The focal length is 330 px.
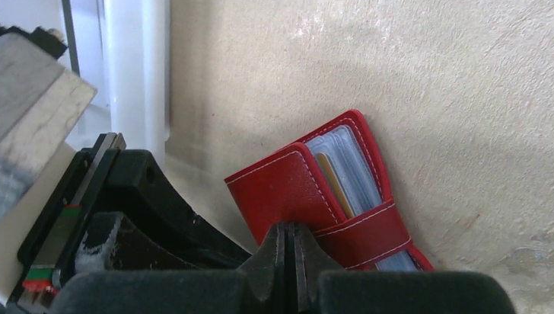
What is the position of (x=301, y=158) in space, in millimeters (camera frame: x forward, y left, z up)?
(139, -11, -1)

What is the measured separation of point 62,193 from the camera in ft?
0.404

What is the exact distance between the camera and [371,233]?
0.444ft

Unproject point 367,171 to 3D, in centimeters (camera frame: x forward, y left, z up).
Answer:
(14.3, -4.0, -0.7)

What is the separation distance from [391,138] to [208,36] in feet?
0.391

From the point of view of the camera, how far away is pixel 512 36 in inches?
4.28

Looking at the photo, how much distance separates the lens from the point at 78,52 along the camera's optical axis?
0.846ft

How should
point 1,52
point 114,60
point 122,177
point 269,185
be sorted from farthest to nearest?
point 114,60, point 269,185, point 122,177, point 1,52

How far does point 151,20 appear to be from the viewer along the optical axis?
17.5cm

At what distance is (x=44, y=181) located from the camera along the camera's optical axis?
0.119 m

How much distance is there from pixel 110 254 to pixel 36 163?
1.93 inches

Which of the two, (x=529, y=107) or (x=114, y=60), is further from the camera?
(x=114, y=60)

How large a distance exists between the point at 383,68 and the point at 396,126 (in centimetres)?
2.5

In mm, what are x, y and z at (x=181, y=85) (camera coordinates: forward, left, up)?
(215, 61, 45)

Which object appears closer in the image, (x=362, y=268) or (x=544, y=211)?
(x=544, y=211)

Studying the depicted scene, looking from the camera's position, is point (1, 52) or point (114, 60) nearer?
point (1, 52)

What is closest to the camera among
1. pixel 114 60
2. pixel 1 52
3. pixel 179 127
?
pixel 1 52

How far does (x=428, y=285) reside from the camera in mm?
33

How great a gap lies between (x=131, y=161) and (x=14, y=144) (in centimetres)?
6.8

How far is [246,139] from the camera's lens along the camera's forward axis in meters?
0.193

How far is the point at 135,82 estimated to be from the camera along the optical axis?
18.3cm

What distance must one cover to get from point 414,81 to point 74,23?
25.3 centimetres

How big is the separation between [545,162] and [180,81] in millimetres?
195
